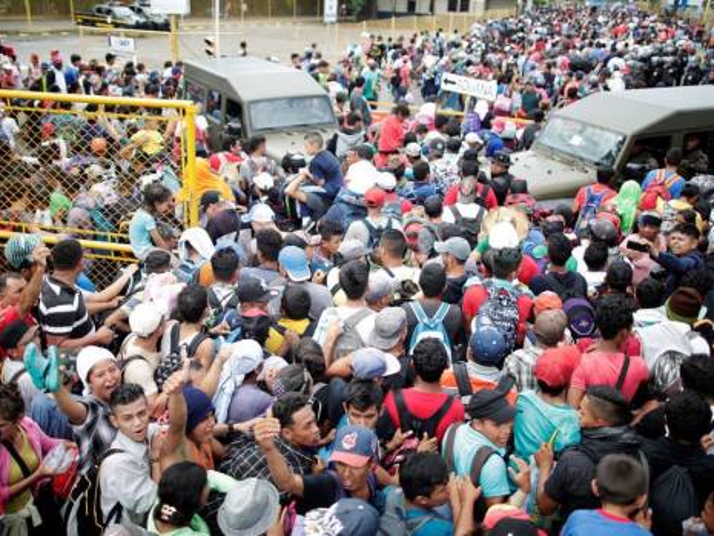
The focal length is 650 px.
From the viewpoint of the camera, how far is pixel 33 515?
3.10 metres

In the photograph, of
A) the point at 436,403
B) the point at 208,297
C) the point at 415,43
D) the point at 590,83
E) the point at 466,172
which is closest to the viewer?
the point at 436,403

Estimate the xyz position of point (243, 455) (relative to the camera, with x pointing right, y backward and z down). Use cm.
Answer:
(-54, -307, 90)

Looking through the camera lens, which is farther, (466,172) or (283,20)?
(283,20)

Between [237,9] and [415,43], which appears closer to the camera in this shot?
[415,43]

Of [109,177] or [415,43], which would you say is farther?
[415,43]

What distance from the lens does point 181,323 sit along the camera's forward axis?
149 inches

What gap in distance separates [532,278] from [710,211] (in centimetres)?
341

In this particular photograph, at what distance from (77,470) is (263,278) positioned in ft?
5.97

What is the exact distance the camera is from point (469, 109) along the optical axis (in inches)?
545

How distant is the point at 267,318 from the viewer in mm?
3939

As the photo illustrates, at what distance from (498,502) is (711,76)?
22.2 metres

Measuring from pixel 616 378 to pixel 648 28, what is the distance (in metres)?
35.0

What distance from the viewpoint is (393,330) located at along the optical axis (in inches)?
147

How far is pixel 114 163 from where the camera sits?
6353mm

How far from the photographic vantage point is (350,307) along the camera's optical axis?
4132 mm

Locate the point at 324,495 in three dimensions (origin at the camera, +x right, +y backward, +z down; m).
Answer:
(-0.14, -2.86, 1.01)

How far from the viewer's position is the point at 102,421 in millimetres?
3283

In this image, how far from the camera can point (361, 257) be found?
4.85 metres

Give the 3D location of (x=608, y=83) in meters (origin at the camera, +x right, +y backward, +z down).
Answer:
(6.10, -16.04, -4.48)

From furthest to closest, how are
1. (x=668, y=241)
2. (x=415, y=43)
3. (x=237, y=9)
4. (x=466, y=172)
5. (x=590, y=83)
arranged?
(x=237, y=9), (x=415, y=43), (x=590, y=83), (x=466, y=172), (x=668, y=241)

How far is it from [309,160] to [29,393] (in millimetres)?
5067

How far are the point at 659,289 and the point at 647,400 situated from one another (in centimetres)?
97
